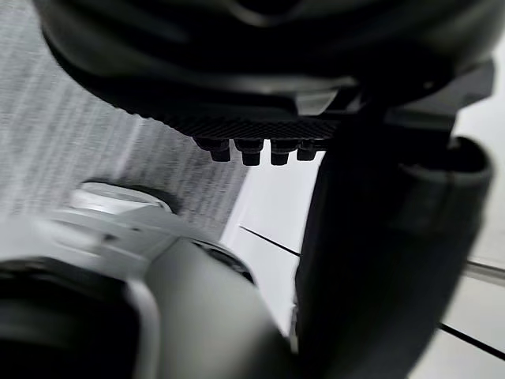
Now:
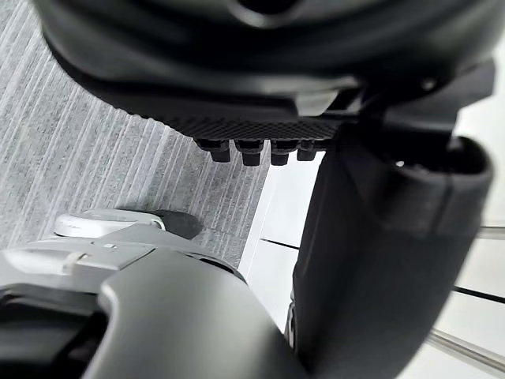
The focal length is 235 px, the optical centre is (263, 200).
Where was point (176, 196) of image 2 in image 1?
[154, 172]
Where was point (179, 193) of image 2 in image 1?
[158, 169]
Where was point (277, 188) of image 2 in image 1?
[261, 175]
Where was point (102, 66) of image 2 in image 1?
on the gripper
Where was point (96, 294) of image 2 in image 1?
on the gripper
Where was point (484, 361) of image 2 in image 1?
out of view
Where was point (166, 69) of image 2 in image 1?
on the gripper
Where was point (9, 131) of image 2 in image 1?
out of view
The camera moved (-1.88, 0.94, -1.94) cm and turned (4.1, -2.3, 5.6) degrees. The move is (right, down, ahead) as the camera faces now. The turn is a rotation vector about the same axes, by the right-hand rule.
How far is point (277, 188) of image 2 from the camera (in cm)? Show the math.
Same point in image 1: (261, 175)
Lens distortion: small
Without the rotation = (261, 175) rotated by (-4.1, 2.3, -5.6) degrees = (269, 192)
Parallax in x = 269 − 277 = -8 px, too small to triangulate
Estimated depth ≈ 54.0 cm
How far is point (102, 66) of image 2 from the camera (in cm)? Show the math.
Same point in image 1: it moves with the camera, so can't triangulate
Estimated depth ≈ 4.8 cm
